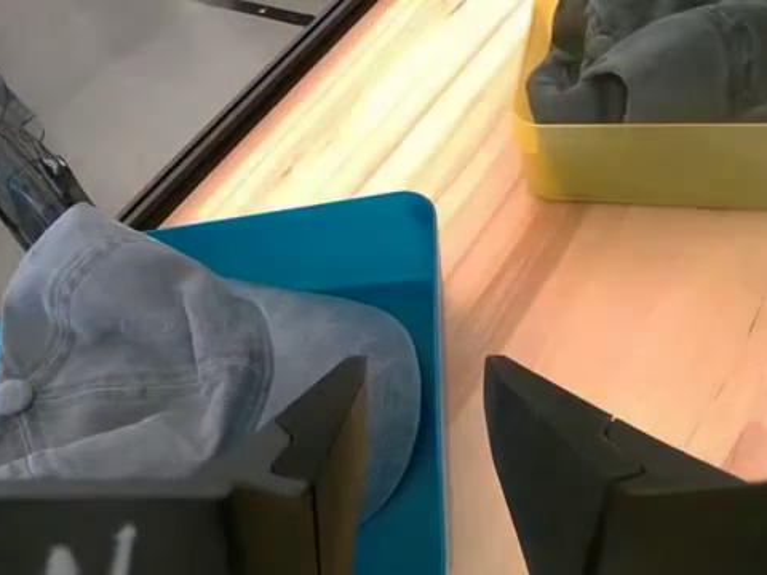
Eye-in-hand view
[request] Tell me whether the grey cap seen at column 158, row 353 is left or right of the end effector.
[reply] Left.
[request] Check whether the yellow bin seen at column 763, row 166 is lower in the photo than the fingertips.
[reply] No.
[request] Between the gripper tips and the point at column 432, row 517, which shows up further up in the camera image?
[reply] The gripper tips.
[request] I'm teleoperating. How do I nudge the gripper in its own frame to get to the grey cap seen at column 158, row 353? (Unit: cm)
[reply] 11.2 cm left / 5.1 cm down / 11.5 cm forward.
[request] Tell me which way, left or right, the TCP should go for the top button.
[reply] Left.
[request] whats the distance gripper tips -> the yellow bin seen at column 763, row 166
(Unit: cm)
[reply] About 23.1 cm.
